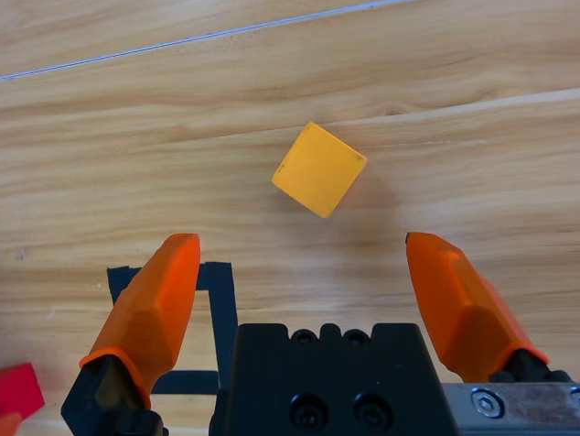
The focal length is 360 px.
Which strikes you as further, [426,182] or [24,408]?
[24,408]

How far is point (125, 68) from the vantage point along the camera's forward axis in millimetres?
255

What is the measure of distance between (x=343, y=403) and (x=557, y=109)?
0.736 feet

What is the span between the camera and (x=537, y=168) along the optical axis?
0.211 meters

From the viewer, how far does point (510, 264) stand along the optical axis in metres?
0.220

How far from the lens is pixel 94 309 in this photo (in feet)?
0.925

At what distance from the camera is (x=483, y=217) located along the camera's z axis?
0.220m

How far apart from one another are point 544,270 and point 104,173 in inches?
12.04

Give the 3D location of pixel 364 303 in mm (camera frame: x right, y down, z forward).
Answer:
(50, 57, 239)

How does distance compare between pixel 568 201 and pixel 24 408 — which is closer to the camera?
pixel 568 201

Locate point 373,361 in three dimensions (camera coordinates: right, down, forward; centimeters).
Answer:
(1.7, 2.9, 7.3)

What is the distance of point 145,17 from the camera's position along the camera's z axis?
248mm

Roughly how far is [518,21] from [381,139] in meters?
0.098

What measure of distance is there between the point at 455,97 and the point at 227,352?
0.754 feet

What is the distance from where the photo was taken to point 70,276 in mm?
283

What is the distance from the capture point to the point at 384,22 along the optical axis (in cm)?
21.9

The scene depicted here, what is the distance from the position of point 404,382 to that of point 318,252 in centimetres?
17.4

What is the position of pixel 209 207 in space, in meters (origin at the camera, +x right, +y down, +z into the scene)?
(-0.057, -0.007, 0.254)

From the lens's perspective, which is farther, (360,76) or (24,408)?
(24,408)

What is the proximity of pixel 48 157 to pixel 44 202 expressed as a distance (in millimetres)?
36

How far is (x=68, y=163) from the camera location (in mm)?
272
